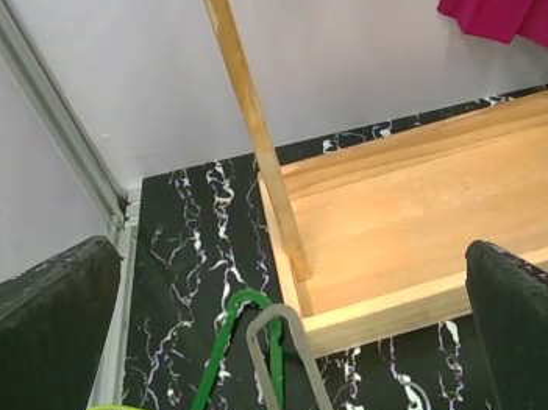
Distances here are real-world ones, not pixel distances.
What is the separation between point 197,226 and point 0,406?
69.3cm

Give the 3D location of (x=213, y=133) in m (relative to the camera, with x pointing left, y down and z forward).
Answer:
(0.082, -0.098, 0.829)

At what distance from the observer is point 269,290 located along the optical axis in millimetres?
690

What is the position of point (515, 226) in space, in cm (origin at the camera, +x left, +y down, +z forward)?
(-26.8, 2.4, 66.2)

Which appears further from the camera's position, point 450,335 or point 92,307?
point 450,335

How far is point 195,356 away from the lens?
0.654 m

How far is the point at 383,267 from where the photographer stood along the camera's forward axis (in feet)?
2.195

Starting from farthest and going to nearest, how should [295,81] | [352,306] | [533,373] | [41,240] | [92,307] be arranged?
[295,81]
[41,240]
[352,306]
[92,307]
[533,373]

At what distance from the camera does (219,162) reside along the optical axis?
2.823ft

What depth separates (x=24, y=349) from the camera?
0.335 feet

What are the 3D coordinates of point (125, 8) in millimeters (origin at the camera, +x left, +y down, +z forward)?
(168, -224, 688)

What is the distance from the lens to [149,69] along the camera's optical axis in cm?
74.8

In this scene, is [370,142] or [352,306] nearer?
[352,306]

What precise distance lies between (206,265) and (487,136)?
1.269ft

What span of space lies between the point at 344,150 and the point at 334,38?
0.139m

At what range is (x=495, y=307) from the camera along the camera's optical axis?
0.129 metres

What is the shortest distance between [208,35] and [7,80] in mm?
231

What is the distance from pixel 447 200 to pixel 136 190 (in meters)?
0.429

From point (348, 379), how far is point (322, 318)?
6.6 centimetres

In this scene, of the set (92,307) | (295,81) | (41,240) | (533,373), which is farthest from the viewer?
(295,81)

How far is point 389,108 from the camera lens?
0.825 m

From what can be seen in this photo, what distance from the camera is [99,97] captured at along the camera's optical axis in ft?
2.528
